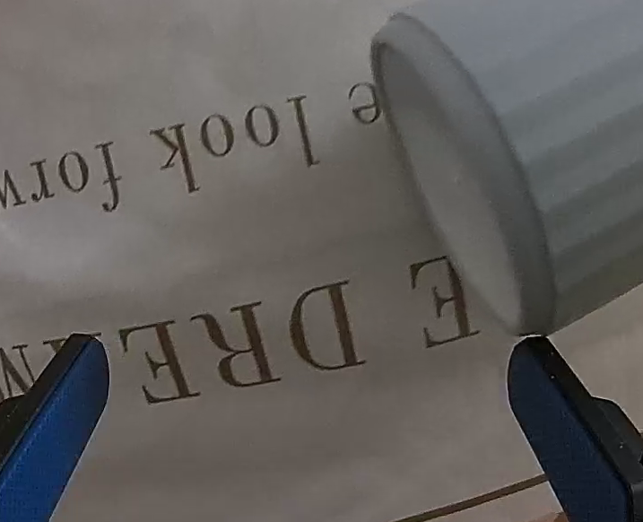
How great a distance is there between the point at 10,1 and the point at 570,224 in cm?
16.2

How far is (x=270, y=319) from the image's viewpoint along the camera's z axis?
169 mm

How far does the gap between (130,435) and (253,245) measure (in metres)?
0.081

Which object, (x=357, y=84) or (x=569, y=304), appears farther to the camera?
(x=357, y=84)

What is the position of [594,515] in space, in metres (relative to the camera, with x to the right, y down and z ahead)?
(0.044, 0.043, 0.076)

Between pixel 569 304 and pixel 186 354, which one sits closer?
pixel 569 304

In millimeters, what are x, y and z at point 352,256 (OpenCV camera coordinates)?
(9, -1, 166)

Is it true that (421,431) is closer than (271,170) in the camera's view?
No

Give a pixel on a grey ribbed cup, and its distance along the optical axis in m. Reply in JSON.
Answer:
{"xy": [626, 129], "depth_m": 0.082}

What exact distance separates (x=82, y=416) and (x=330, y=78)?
4.34 inches

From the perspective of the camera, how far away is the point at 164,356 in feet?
0.555

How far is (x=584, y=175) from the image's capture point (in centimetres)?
8.3

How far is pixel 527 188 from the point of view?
0.084 meters

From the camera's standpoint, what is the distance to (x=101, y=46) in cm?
14.2

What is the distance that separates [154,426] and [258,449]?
1.42 inches

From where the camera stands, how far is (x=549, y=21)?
0.282 feet

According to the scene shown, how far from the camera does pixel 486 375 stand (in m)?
0.182

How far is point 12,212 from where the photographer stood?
15.2 cm
